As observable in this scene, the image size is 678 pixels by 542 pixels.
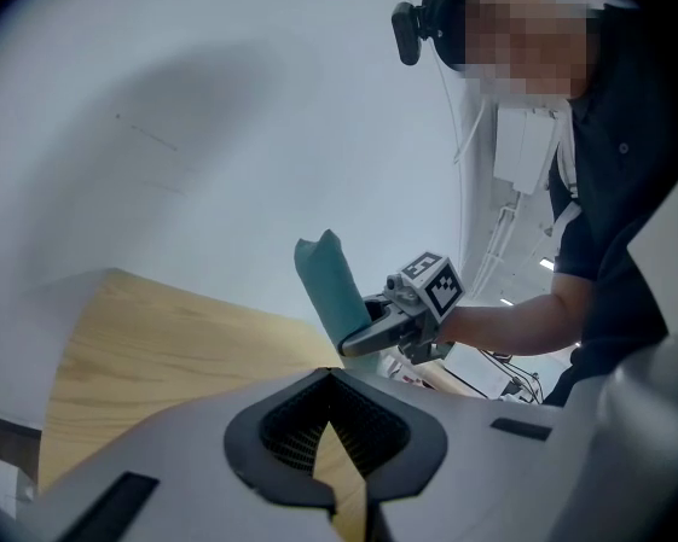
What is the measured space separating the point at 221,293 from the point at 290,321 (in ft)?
0.849

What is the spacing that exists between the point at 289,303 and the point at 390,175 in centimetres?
61.4

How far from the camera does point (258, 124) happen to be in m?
0.305

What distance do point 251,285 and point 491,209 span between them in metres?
3.833

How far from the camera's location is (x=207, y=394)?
179 mm

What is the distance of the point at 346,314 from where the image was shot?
0.719 feet

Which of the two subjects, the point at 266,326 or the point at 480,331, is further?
the point at 266,326

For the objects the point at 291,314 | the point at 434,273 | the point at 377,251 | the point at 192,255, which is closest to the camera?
the point at 434,273

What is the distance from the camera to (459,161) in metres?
1.134

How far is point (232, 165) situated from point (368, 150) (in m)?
0.422

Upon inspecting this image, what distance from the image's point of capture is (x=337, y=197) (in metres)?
0.537

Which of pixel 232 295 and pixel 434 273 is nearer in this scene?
pixel 434 273

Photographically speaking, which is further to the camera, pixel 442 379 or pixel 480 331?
pixel 442 379

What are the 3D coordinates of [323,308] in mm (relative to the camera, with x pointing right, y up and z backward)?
(-19, -46, -220)

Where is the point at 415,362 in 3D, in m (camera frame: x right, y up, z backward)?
(0.123, -0.146, -0.263)

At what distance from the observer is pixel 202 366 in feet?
0.705

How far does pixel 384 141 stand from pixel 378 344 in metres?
0.663

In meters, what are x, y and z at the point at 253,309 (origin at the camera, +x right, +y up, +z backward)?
(-0.251, -0.113, -0.494)

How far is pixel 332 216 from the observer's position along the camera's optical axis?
1.820ft

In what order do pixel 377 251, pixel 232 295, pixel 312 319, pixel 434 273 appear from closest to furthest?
pixel 434 273 < pixel 232 295 < pixel 312 319 < pixel 377 251

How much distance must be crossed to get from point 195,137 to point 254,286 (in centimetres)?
37.5

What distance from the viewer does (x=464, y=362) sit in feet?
8.836

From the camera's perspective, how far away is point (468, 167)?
4.456 feet
